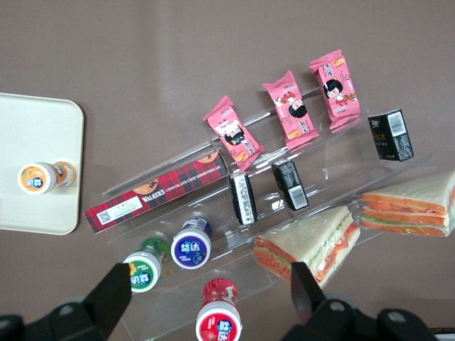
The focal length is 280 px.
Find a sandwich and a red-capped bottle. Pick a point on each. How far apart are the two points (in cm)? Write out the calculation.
Sandwich: at (307, 245), depth ≈ 32.0 cm
Red-capped bottle: at (219, 320), depth ≈ 33.4 cm
Offset across the image ≈ 14.1 cm
Depth offset = 33.4 - 32.0 = 1.4 cm
Straight-line distance = √(offset across the image² + depth offset²) = √(14.1² + 1.4²) = 14.2 cm
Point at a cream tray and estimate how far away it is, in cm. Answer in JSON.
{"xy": [39, 121], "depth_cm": 52.4}
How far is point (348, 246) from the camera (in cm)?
35.9
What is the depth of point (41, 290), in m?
0.54
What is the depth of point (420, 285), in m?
0.55
